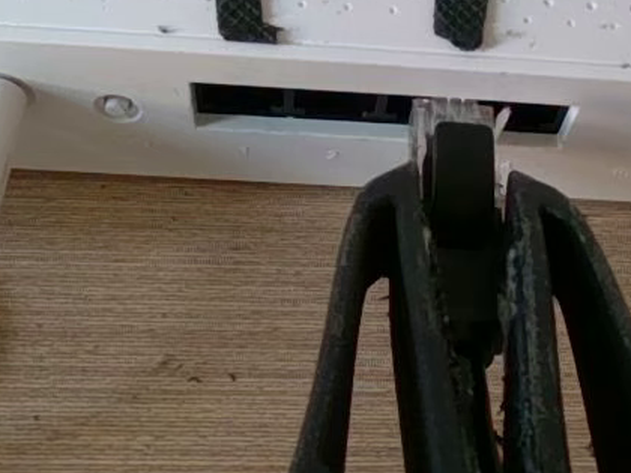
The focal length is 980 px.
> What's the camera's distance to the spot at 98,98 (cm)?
14.3cm or so.
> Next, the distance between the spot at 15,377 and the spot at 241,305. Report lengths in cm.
3.4cm
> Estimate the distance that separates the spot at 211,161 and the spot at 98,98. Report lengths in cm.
Best guess: 2.1cm.
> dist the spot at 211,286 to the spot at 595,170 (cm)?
Just about 6.3cm.
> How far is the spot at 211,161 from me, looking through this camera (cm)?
15.5cm, roughly.
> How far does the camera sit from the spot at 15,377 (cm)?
Somewhere near 14.7cm.
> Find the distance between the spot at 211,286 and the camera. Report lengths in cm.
Maybe 15.4cm.
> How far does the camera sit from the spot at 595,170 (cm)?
Maybe 15.2cm.
